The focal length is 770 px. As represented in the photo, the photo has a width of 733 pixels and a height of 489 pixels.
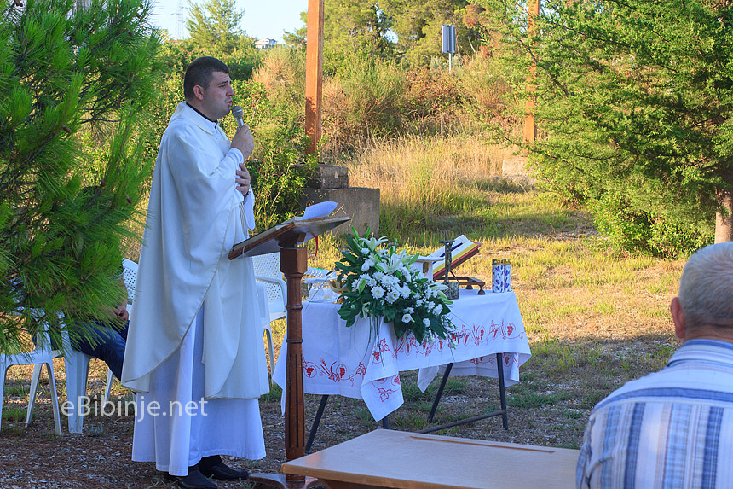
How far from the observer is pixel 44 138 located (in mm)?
2658

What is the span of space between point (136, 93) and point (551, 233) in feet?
35.2

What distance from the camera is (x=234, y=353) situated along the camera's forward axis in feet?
12.8

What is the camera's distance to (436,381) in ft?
21.6

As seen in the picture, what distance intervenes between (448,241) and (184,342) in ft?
6.18

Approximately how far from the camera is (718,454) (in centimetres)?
165

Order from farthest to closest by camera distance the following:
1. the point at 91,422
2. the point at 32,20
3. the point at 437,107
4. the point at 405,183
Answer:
the point at 437,107 → the point at 405,183 → the point at 91,422 → the point at 32,20

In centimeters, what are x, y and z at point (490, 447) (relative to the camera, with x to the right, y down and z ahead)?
(49, 81, 305)

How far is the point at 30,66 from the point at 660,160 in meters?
7.86

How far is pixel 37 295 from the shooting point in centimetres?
283

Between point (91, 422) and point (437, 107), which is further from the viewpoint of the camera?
point (437, 107)

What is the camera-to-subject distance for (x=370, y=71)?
1933 cm

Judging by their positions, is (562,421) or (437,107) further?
(437,107)

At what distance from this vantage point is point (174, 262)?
385cm

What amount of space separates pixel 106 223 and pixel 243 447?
5.36 ft

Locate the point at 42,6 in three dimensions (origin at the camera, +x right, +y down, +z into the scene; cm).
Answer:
(-123, -90, 290)

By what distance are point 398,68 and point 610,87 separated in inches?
512

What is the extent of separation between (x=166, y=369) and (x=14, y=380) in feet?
10.4

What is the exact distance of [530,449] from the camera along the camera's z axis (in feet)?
9.96

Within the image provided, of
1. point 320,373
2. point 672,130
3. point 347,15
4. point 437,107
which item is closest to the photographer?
point 320,373

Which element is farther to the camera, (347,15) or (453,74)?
(347,15)

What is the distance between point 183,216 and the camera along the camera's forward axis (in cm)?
391

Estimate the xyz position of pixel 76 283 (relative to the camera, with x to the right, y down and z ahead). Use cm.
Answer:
(-107, 14, 282)
